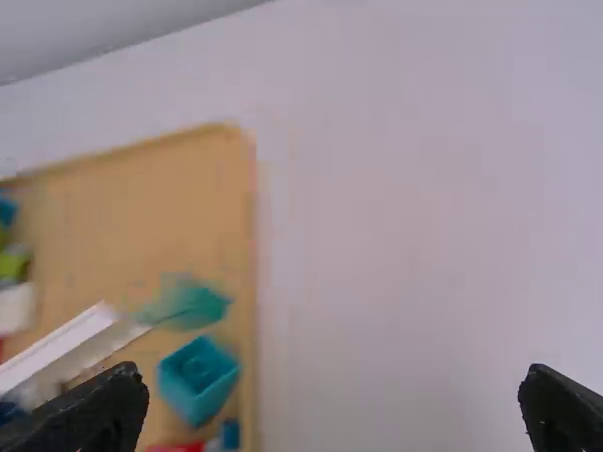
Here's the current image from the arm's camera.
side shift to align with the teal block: Left: 6.8 centimetres.
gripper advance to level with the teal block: 8.2 centimetres.
